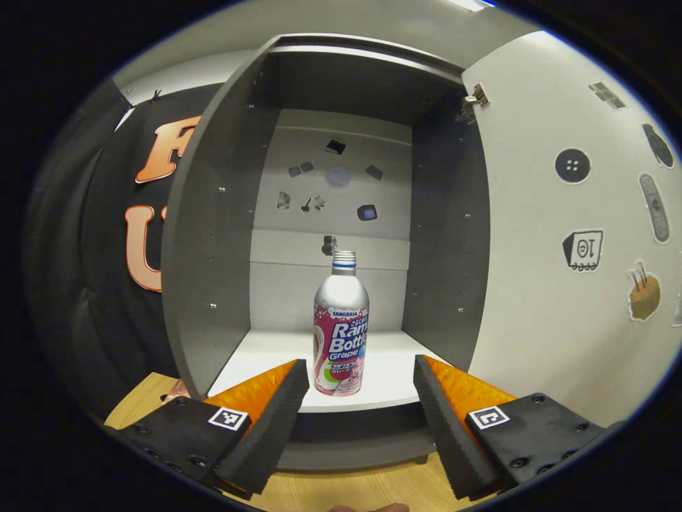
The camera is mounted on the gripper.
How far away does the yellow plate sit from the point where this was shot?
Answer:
I don't see the yellow plate anywhere in the frame.
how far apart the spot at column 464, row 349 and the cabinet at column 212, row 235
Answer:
383 mm or so.
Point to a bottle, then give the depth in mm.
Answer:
column 342, row 335, 228 mm
